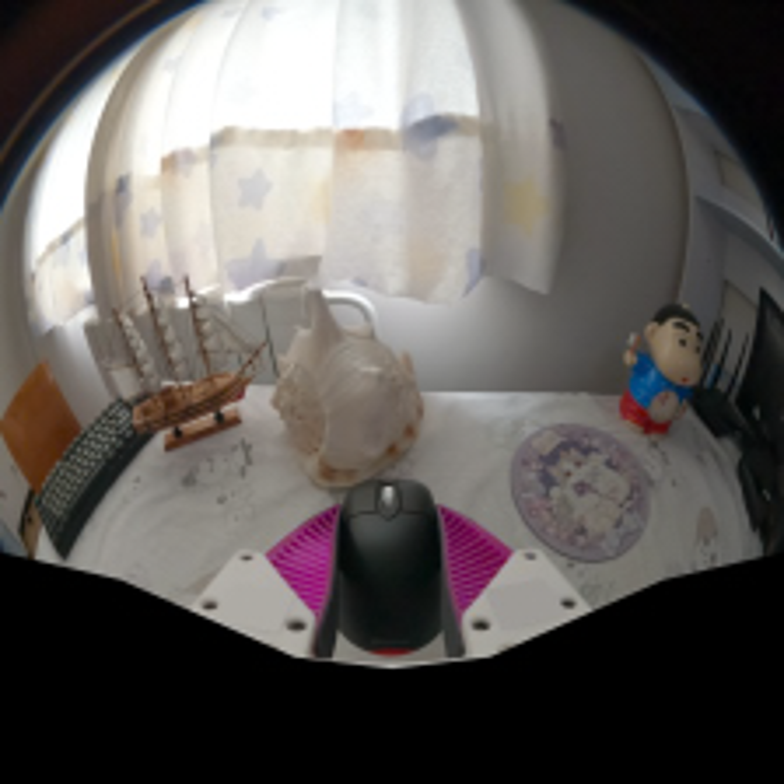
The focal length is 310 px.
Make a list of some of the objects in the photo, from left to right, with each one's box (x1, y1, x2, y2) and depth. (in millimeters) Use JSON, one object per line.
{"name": "wooden model ship", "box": [116, 280, 266, 452], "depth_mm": 339}
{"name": "brown wooden board", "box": [164, 410, 242, 452], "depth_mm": 373}
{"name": "large seashell", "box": [273, 290, 424, 486], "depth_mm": 295}
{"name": "round mouse pad", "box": [511, 424, 648, 564], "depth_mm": 318}

